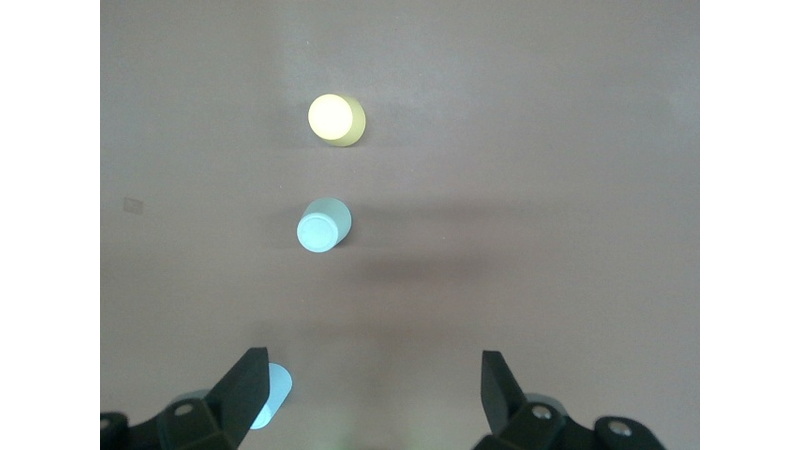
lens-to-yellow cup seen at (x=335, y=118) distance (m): 0.459
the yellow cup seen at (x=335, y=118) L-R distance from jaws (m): left 0.071
